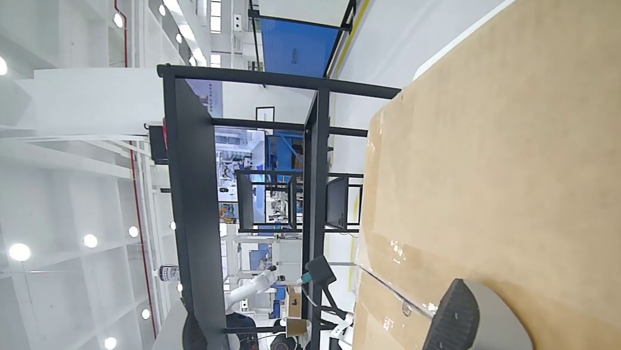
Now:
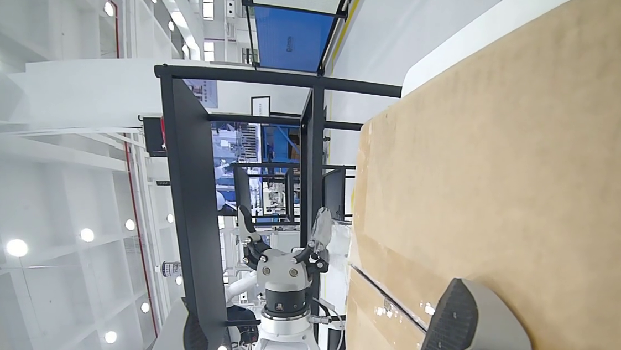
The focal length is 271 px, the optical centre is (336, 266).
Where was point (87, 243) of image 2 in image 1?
[89, 249]
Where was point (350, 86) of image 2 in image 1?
[356, 89]
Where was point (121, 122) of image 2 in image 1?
[127, 129]
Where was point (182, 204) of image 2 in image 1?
[183, 208]
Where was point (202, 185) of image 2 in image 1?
[204, 190]
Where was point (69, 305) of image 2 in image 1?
[70, 311]
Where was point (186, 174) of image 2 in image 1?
[187, 177]
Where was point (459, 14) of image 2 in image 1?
[463, 24]
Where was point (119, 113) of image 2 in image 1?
[125, 121]
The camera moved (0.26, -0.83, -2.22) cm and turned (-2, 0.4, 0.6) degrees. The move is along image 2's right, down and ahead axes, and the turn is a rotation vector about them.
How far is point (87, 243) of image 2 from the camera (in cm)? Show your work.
Same point in image 1: (89, 249)
Lens distortion: too large to triangulate
Depth ≈ 393.1 cm
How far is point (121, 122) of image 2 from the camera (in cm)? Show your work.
Same point in image 1: (127, 129)
Lens distortion: too large to triangulate
Depth ≈ 317.8 cm
